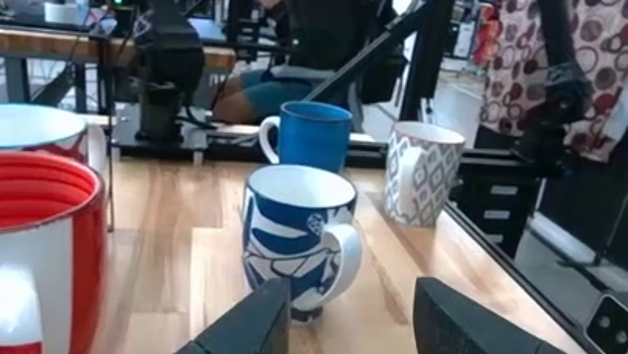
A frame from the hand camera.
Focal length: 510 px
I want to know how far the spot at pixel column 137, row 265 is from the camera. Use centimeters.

43.4cm

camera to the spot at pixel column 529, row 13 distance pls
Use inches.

100.4in

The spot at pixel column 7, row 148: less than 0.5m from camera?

yep

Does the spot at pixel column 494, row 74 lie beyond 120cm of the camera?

yep

